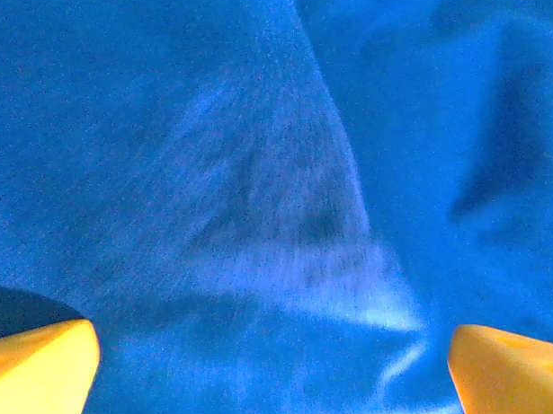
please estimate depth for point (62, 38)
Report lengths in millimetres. 79 mm.
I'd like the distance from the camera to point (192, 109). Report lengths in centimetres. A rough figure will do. 10 cm.
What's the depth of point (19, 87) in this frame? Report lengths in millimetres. 76 mm.
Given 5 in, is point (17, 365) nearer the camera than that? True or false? True.
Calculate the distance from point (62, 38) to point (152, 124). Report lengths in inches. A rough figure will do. 1 in.
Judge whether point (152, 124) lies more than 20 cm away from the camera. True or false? False.
